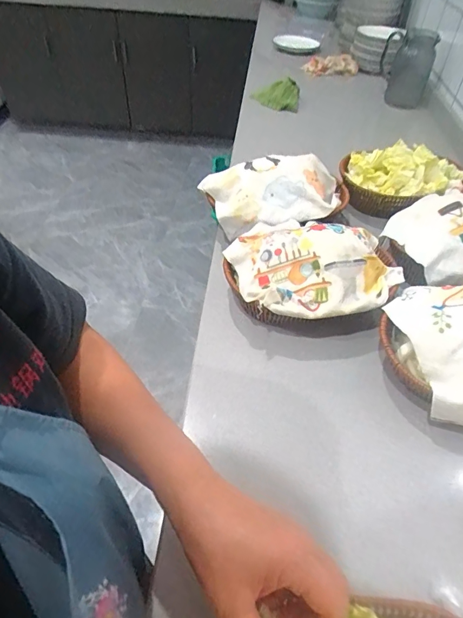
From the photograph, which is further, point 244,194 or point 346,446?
point 244,194

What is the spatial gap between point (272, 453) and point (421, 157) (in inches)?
23.52

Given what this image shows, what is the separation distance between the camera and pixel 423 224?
61.6cm

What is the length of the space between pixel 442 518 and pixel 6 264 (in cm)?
42.8

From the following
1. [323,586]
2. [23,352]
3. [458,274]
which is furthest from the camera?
[458,274]

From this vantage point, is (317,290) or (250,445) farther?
(317,290)

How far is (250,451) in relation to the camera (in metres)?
0.44

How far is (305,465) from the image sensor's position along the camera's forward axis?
0.43m

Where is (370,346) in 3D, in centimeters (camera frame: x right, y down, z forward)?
(17.1, 4.6, 50.6)

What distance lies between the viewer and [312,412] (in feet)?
1.55

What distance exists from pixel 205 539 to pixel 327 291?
315mm

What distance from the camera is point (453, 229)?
1.928 ft

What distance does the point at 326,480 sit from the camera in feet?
1.37

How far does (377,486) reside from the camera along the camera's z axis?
1.363 ft

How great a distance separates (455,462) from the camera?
43.4cm

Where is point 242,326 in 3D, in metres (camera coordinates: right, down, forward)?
(0.015, 0.022, 0.543)

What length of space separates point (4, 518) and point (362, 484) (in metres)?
0.35

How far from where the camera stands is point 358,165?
0.76m

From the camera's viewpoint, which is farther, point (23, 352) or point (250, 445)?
point (250, 445)

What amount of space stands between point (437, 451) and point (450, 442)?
0.02m

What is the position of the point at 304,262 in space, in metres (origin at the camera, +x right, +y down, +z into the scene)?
(0.088, -0.057, 0.499)

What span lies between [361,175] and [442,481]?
517mm

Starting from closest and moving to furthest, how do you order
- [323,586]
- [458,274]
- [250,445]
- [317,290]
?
[323,586] → [250,445] → [317,290] → [458,274]
